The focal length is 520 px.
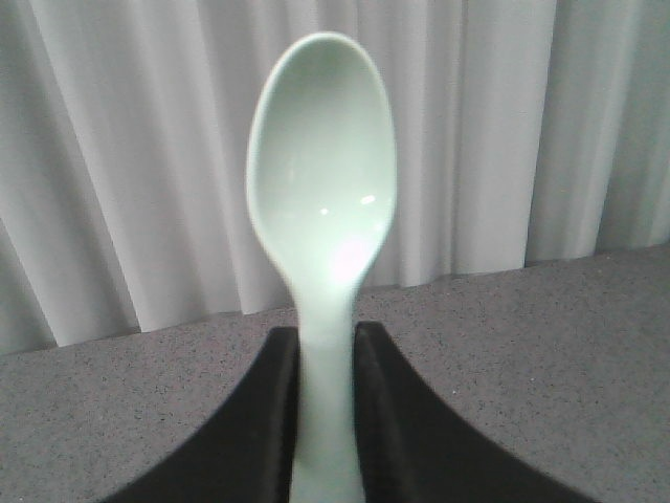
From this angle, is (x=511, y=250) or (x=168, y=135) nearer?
(x=168, y=135)

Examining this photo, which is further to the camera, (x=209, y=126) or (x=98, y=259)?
(x=98, y=259)

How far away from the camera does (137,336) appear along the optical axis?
2.469 feet

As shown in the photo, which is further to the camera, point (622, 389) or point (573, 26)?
point (573, 26)

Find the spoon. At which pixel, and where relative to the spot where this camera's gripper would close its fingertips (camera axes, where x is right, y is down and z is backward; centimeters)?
(320, 198), offset (0.0, -3.8, -0.9)

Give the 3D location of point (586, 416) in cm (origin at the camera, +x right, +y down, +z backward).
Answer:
(28.5, 20.0, -56.2)

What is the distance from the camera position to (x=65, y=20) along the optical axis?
0.566 metres

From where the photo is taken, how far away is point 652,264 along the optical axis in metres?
0.772

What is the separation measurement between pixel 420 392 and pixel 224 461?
3.5 centimetres

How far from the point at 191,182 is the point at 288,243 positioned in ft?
2.038

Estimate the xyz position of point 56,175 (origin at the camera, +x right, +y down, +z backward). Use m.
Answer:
(-0.340, -0.071, -0.671)

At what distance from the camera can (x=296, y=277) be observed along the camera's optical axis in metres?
0.113

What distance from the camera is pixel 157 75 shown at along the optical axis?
633 mm

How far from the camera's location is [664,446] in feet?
1.712

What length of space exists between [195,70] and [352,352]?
559mm

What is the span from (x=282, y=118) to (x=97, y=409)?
628 mm

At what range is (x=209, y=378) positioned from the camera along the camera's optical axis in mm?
667

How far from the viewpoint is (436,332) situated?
0.697 metres
